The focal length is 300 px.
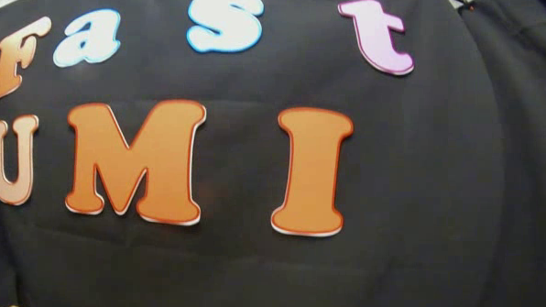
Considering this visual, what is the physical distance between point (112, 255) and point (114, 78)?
0.510 metres

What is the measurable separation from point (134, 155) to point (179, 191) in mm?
145

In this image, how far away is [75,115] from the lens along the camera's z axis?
24.50 inches

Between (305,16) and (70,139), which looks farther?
(305,16)

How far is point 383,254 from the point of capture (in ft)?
2.015

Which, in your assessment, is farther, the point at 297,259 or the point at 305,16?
the point at 305,16

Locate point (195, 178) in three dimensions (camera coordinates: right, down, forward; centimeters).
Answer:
(-16.8, 6.0, 62.2)

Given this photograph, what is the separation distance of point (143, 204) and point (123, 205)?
0.174ft

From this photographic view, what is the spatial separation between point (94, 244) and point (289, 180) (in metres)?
0.501

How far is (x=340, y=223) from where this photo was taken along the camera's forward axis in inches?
24.47

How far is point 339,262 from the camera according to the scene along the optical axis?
609mm

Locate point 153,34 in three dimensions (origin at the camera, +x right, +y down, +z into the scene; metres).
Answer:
(-0.277, -0.368, 0.668)

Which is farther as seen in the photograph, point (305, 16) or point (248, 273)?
point (305, 16)

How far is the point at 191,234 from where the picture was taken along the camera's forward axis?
605mm

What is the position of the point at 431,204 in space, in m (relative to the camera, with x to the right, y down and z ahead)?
(0.394, 0.112, 0.635)

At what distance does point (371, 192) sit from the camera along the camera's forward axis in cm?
63.4

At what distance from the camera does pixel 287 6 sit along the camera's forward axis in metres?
0.710

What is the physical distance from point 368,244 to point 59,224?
77.4 centimetres

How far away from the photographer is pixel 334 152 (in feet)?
2.109

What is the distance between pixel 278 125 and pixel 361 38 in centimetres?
36.9

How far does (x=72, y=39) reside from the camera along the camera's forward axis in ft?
2.137
